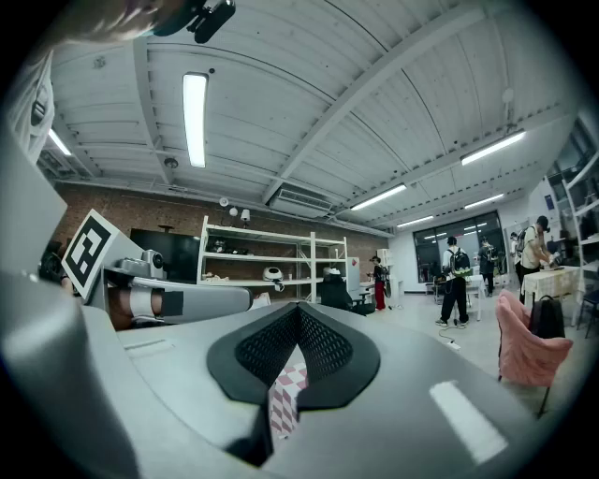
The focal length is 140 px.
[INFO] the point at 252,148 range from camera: 1.80 m
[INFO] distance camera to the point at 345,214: 4.34 m
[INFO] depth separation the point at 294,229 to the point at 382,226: 1.93 m
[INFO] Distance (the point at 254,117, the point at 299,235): 2.60 m
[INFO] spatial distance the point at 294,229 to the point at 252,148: 2.06 m
